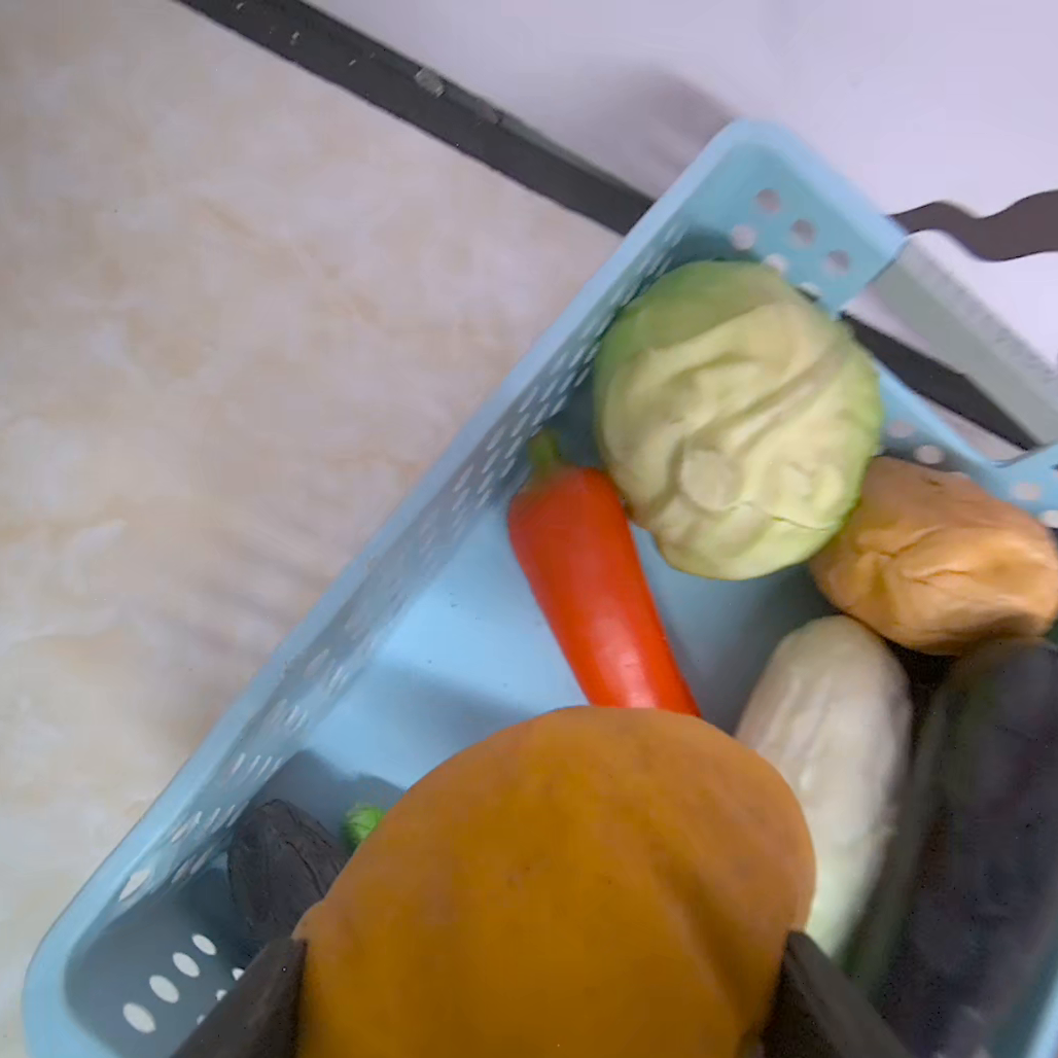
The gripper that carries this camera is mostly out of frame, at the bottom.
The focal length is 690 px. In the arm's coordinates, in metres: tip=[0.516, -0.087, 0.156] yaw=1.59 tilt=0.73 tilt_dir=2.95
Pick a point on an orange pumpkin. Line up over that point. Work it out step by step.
Orange pumpkin: pixel (556, 836)
Where the gripper would land: (522, 985)
Gap right in the picture ≈ 0.001 m
Gap up in the picture ≈ 0.020 m
Picture right, in the arm's axes = (cos(yaw), sin(yaw)) = (cos(1.59), sin(1.59)) = (-0.019, 1.000)
Picture up, in the arm's axes = (-sin(yaw), cos(yaw)) = (-1.000, -0.019)
Move = gap right × picture right + gap up × picture up = 0.001 × (-0.019, 1.000) + 0.020 × (-1.000, -0.019) = (-0.020, 0.001) m
New position = tip + move = (0.516, -0.087) + (-0.020, 0.001) = (0.496, -0.086) m
Distance to move = √((-0.020)² + 0.001²) = 0.02002 m
Lined up before moving (within 0.02 m)? 0.02002 ≥ 0.02, so no
